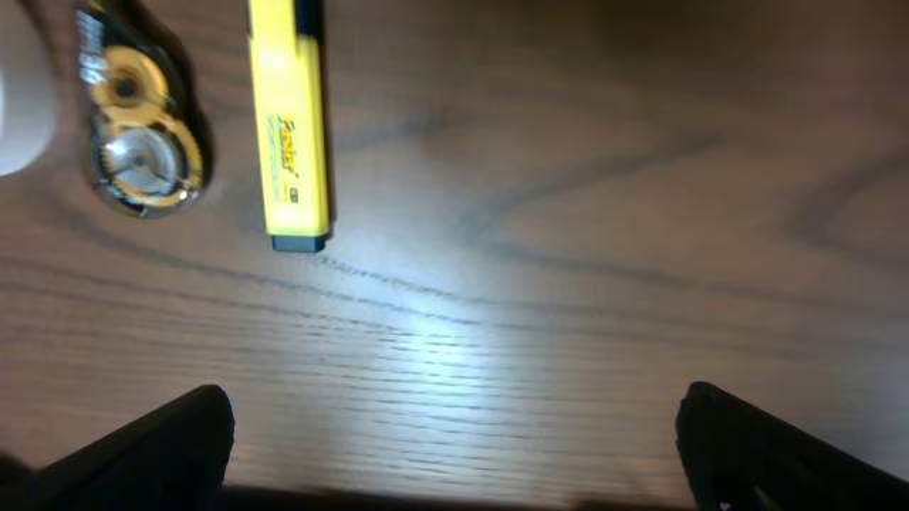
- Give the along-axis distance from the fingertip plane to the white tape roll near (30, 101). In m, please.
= 0.124
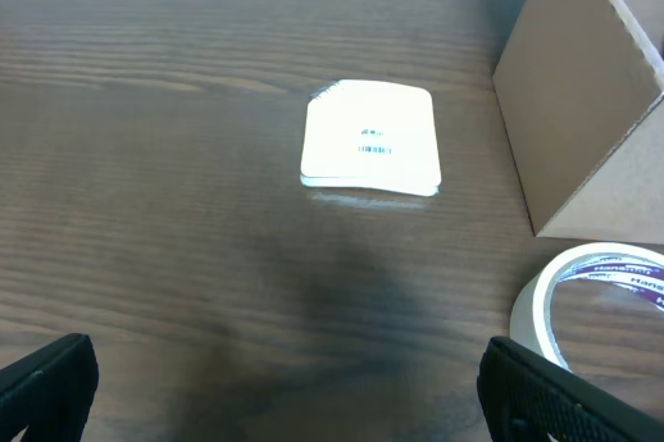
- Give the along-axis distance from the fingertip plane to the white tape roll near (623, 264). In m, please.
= 0.091
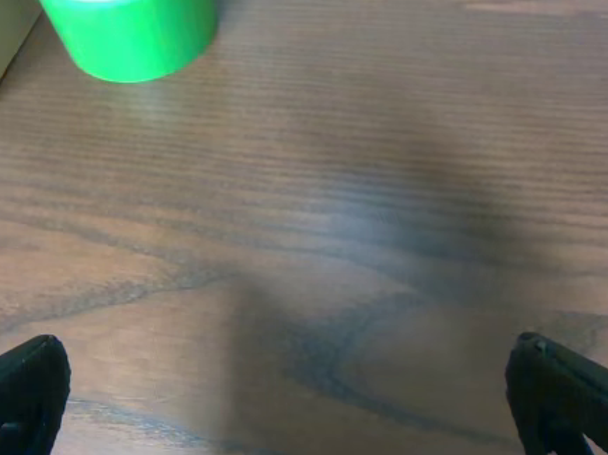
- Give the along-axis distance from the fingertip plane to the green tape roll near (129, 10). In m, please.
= 0.154
